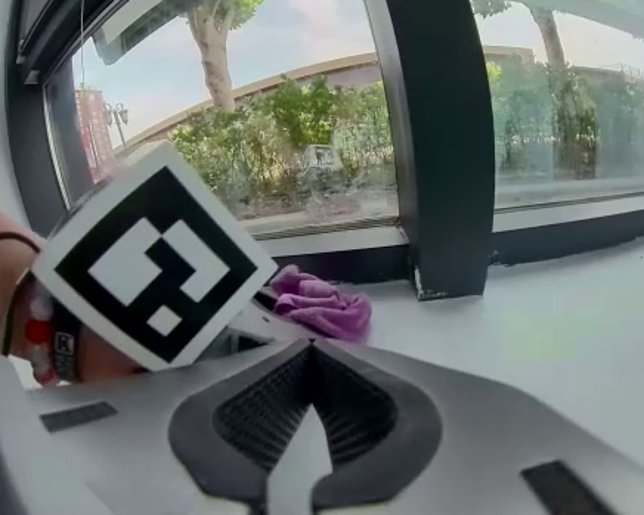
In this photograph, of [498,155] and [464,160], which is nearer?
[464,160]

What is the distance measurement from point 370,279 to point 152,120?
491 millimetres

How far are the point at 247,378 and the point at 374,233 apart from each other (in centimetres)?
25.0

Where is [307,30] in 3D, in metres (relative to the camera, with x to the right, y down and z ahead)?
(-0.019, -0.323, 0.224)

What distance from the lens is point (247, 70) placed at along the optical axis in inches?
10.45

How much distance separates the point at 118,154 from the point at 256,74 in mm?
381

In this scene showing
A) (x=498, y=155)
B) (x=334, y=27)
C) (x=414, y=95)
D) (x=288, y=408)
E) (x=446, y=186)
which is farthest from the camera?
(x=498, y=155)

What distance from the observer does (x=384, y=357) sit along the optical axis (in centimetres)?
8.8

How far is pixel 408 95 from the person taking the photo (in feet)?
0.473

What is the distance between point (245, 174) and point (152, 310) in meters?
0.325

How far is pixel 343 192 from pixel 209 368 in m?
0.292

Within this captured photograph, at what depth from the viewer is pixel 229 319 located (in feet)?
0.259

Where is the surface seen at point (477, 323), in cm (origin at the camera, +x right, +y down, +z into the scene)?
(14.9, 6.7, 19.0)

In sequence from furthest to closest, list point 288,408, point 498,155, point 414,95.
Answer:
point 498,155
point 414,95
point 288,408

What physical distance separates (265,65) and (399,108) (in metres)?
0.233

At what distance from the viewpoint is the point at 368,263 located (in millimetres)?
272

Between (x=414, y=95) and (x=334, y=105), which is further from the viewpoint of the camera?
(x=334, y=105)

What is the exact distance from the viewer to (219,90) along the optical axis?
0.286 metres

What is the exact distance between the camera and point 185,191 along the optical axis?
6.5 centimetres

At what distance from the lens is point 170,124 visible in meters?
0.323

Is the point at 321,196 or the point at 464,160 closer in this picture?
the point at 464,160

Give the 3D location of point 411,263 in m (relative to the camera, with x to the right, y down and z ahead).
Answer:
(0.104, 0.008, 0.253)

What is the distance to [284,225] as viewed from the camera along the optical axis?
362 millimetres
